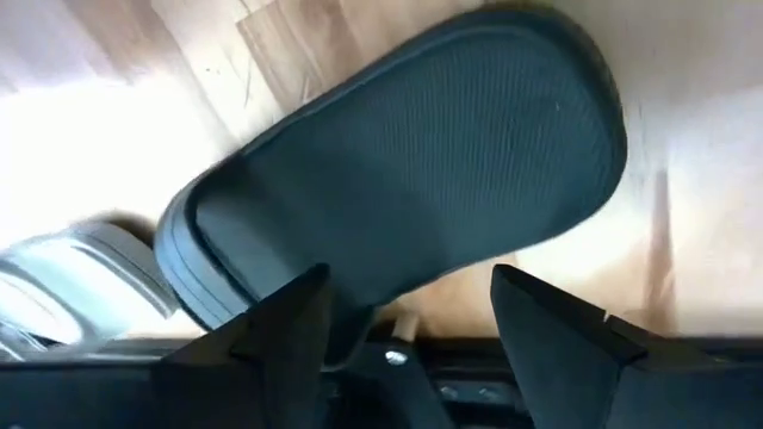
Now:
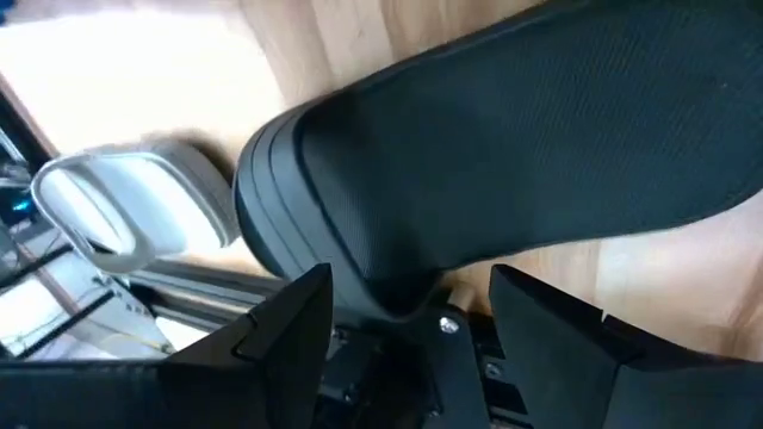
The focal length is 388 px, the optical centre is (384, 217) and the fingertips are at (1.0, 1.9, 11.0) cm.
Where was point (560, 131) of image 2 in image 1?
[441, 163]
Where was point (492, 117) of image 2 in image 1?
[377, 159]
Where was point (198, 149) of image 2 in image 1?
[121, 227]
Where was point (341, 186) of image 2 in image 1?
[260, 243]
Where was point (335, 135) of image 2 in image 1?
[235, 198]
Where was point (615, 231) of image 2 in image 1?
[524, 242]
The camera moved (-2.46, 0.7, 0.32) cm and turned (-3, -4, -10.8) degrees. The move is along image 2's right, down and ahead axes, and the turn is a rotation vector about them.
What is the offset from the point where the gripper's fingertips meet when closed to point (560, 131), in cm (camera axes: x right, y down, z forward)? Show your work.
Same point in image 1: (441, 163)
Lens distortion: small
Without the rotation = (441, 163) rotated by (3, 4, 10.8) degrees = (481, 156)
Shift in x = 481 - 560 = -79 px
Pixels from centre = 481 - 384 = 97 px
Depth = (focal length * move right - pixels from centre * move ahead) / shift = (388 * (-2.46) - 97 * 0.32) / (-79) = (-954.48 - 31.04) / (-79) = -985.52 / (-79) = 12.5 cm
Right of the camera = (x - centre x) * depth / focal length = (560 - 384) * 12.5 / 388 = 5.7 cm
Down from the camera = (y - centre y) * depth / focal length = (131 - 217) * 12.5 / 388 = -2.8 cm
From the fingertips = (right, down, depth) - fingertips = (5.7, -2.8, 12.5) - (1.0, 1.9, 11.0) = (4.7, -4.7, 1.5) cm
Between the fingers? no
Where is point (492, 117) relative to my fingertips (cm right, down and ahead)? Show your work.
Same point in image 1: (377, 159)
Lens distortion: small
Without the rotation = (377, 159) rotated by (3, 4, 10.8) degrees = (417, 140)
Shift in x = 417 - 492 = -75 px
Pixels from centre = 417 - 384 = 33 px
Depth = (focal length * move right - pixels from centre * move ahead) / shift = (388 * (-2.46) - 33 * 0.32) / (-75) = (-954.48 - 10.56) / (-75) = -965.04 / (-75) = 12.9 cm
Right of the camera = (x - centre x) * depth / focal length = (492 - 384) * 12.9 / 388 = 3.6 cm
Down from the camera = (y - centre y) * depth / focal length = (117 - 217) * 12.9 / 388 = -3.3 cm
From the fingertips = (right, down, depth) - fingertips = (3.6, -3.3, 12.9) - (1.0, 1.9, 11.0) = (2.6, -5.2, 1.9) cm
Between the fingers? no
